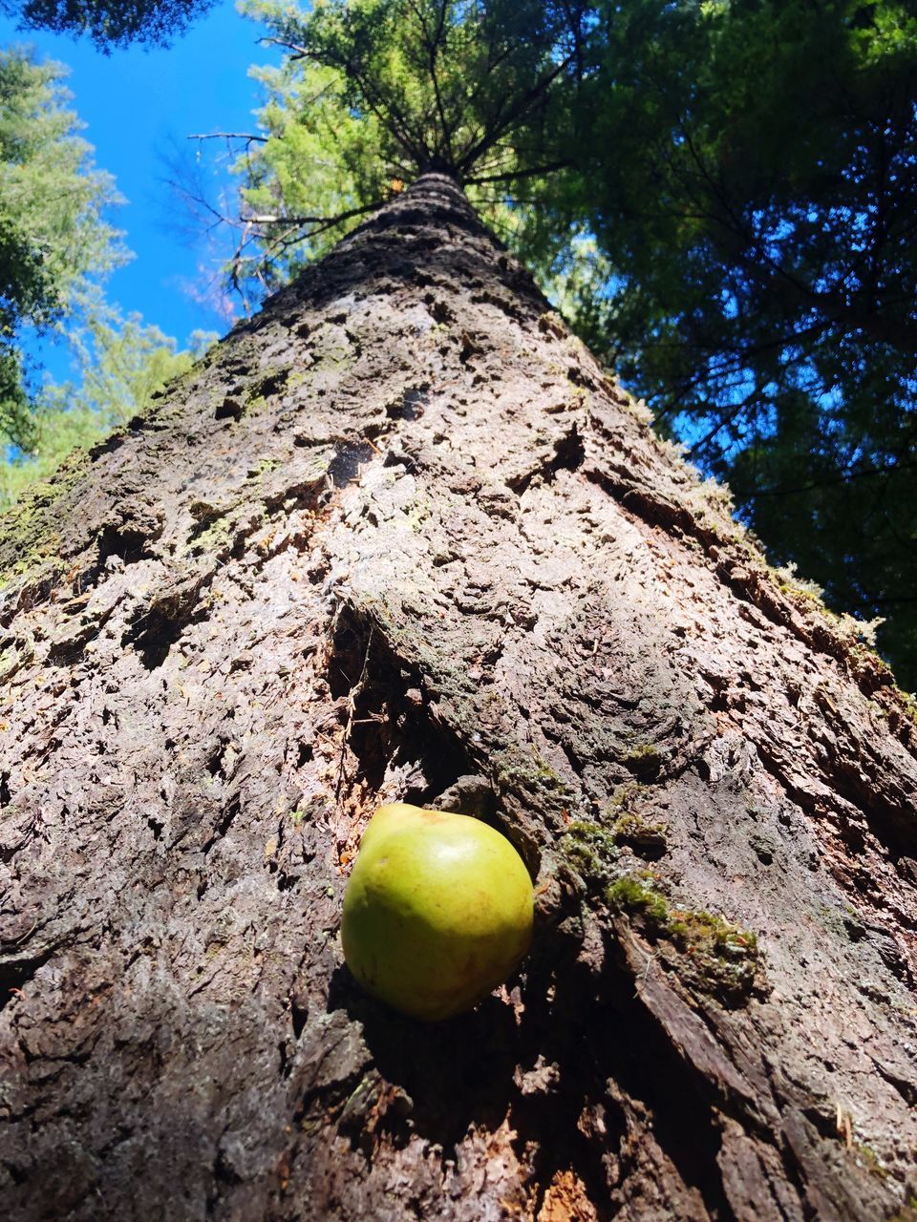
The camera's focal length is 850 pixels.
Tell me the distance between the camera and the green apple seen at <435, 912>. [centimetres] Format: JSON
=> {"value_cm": 30.9}
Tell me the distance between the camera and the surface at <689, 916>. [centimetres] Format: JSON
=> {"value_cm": 33.4}
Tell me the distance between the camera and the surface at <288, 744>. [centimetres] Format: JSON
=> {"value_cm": 41.6}
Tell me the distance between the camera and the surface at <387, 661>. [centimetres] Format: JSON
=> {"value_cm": 44.2}
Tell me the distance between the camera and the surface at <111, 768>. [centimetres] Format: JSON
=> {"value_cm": 42.2}
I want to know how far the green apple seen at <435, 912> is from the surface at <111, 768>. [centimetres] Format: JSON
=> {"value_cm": 20.2}
